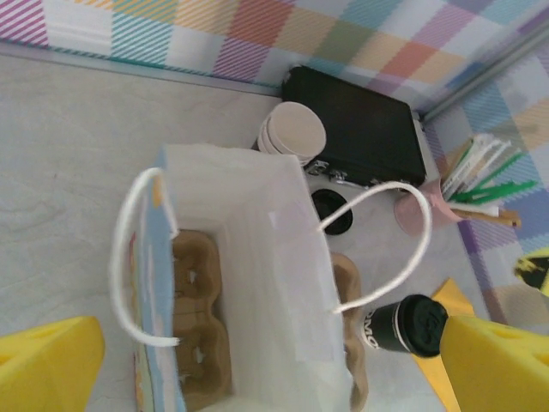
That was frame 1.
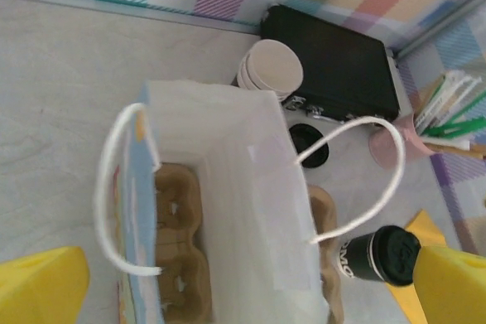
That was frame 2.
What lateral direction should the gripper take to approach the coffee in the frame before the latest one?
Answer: right
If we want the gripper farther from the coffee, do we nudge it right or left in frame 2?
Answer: left
